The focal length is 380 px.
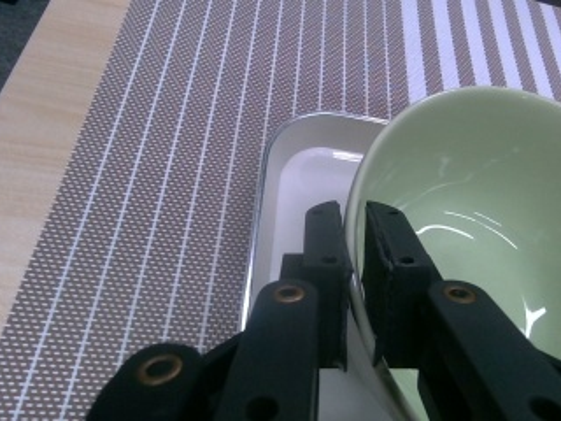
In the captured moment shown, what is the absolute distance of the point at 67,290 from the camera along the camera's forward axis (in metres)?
0.141

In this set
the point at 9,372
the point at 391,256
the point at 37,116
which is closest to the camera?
the point at 391,256

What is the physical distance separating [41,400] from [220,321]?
0.059 metres

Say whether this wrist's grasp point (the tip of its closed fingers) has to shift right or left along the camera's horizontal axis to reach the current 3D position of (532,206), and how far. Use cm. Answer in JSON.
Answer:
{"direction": "right", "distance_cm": 9.2}

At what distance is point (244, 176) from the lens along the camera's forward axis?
17.0cm

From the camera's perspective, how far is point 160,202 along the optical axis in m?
0.159

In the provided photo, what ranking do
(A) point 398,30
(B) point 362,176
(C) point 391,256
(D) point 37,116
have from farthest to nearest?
(A) point 398,30 > (D) point 37,116 > (B) point 362,176 > (C) point 391,256

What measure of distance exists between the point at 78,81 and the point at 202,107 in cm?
5.5

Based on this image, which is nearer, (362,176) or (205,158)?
(362,176)

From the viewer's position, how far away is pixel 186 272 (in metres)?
0.149

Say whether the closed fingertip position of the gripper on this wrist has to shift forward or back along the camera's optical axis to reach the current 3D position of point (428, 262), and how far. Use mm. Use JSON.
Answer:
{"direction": "back", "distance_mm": 37}

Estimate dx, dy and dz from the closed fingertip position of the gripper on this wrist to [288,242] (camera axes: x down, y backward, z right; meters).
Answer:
(0.006, -0.046, -0.017)

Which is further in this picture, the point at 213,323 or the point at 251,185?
the point at 251,185

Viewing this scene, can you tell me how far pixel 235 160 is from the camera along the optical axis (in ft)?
0.565

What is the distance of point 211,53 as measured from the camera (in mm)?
195

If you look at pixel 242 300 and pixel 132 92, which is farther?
pixel 132 92

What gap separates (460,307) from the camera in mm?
64

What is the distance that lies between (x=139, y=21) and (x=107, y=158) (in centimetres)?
8.0

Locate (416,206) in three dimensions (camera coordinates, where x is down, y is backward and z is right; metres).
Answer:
(-0.002, -0.166, 0.061)

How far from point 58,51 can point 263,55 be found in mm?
94

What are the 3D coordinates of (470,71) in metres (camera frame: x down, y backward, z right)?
(-0.085, -0.221, 0.116)

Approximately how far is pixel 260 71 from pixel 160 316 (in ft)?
0.415

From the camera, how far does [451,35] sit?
0.232m

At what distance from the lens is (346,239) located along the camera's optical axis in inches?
3.52

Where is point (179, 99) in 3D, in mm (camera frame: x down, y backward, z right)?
(-52, -181, -46)

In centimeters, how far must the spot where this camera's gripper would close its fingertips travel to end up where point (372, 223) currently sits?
2.1
